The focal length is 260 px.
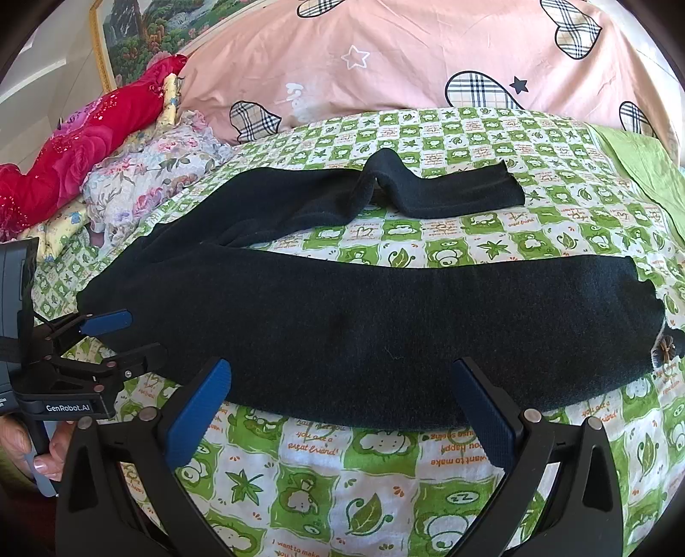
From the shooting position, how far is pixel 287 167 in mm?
441

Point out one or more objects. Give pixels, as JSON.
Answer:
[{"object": "green sheet", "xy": [641, 172]}]

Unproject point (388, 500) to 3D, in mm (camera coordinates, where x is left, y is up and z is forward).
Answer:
(-23, -105, 93)

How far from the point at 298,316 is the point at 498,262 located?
0.156m

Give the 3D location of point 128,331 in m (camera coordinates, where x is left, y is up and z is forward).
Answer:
(0.246, -0.058, 0.229)

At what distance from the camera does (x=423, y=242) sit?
0.750ft

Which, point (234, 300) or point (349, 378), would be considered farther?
point (234, 300)

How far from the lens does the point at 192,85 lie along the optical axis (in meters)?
0.499

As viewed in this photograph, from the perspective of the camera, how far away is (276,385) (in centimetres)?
15.7

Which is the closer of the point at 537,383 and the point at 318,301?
the point at 537,383

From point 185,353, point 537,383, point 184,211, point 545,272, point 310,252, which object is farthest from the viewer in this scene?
point 184,211

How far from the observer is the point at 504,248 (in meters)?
0.189

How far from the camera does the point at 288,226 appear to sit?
0.963 ft

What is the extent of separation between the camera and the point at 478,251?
0.198 m

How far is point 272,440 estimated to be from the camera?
0.135 m

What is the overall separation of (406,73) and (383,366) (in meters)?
0.564

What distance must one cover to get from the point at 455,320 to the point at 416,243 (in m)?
0.096

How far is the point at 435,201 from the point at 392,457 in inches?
10.12
